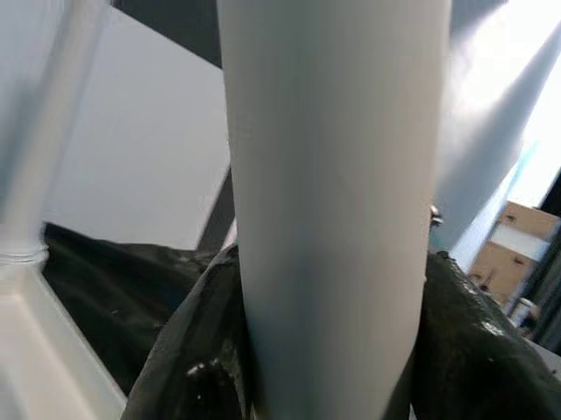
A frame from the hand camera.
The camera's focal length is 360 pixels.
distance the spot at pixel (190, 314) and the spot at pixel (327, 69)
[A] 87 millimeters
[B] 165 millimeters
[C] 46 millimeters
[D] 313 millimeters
[C]
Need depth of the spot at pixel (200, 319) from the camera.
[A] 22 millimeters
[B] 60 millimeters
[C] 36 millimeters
[B]
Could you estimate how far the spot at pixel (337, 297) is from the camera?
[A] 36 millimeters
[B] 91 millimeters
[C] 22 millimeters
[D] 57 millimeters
[D]
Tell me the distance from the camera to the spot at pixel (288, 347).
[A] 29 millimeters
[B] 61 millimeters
[B]
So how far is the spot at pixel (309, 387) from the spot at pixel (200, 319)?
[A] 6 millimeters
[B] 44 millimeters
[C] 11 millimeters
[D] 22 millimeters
[D]
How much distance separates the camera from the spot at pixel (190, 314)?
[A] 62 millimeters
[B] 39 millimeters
[A]
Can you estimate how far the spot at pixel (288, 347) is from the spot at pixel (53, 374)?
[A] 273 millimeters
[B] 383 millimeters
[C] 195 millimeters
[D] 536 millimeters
[B]
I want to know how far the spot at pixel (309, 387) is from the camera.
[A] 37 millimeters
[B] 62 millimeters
[B]
